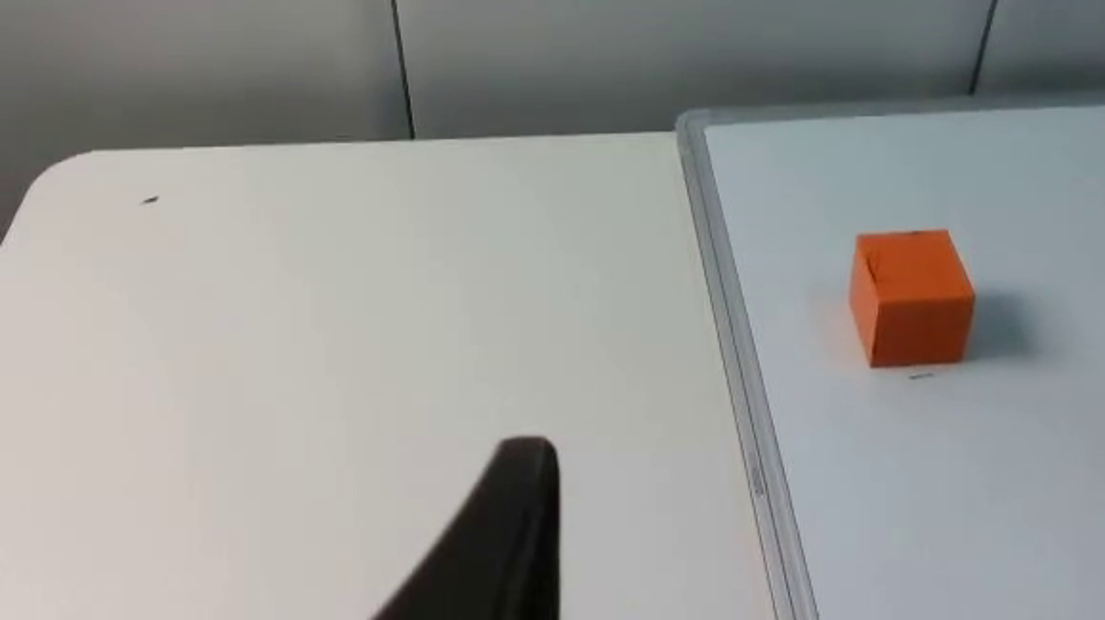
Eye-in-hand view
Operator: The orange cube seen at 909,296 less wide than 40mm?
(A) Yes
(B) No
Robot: (B) No
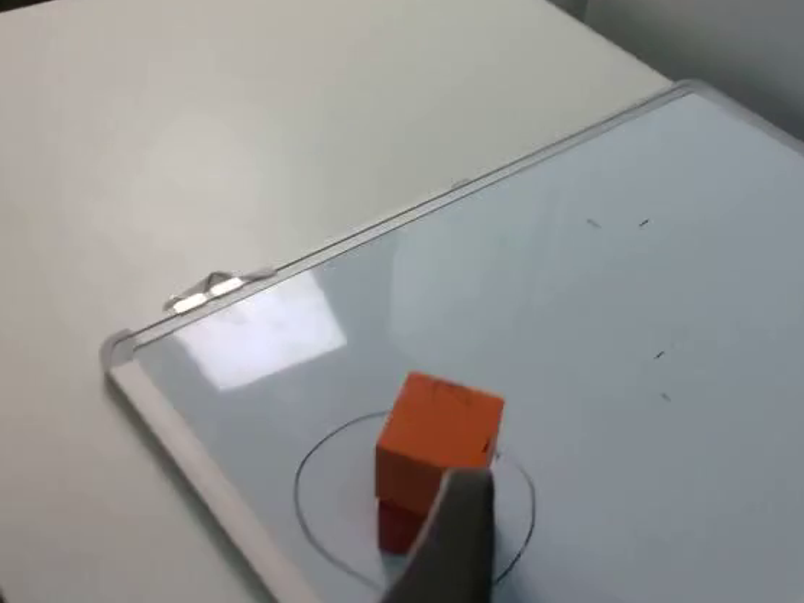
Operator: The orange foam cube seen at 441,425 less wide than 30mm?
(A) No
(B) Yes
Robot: (A) No
